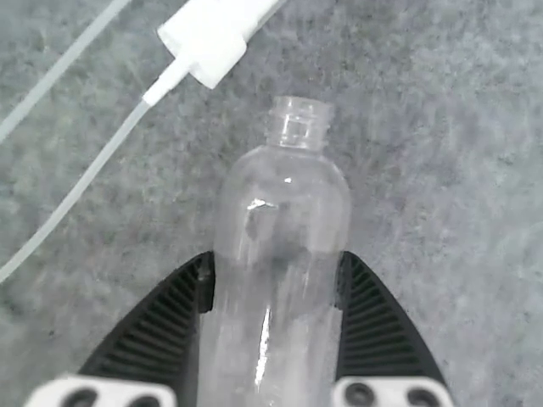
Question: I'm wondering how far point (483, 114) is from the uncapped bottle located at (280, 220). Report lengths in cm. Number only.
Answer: 10.6

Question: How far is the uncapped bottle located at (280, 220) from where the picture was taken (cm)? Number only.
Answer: 12.9

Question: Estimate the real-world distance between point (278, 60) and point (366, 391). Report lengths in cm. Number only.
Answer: 11.3

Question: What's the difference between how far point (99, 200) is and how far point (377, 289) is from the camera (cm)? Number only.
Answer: 2.0

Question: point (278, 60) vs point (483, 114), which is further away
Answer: point (483, 114)

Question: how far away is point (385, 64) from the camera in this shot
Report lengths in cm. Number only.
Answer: 15.3

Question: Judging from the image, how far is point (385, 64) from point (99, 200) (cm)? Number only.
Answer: 12.0

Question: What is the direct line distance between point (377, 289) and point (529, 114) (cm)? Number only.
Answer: 12.2

